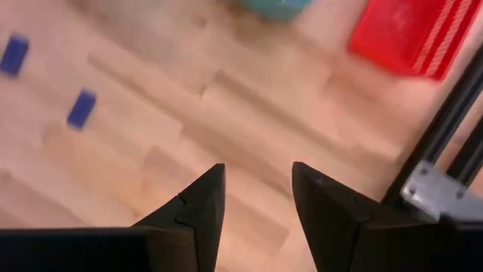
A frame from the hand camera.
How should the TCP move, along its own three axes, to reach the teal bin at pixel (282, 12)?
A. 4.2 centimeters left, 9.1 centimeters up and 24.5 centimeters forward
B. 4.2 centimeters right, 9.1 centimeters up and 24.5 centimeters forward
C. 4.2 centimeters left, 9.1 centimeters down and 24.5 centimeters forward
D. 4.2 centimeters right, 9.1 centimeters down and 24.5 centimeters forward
B. 4.2 centimeters right, 9.1 centimeters up and 24.5 centimeters forward
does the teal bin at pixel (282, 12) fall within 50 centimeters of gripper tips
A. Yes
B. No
A. Yes
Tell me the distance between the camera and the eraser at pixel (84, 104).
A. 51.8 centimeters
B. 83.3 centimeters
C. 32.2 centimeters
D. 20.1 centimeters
C. 32.2 centimeters
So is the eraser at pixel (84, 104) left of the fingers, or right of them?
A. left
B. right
A. left
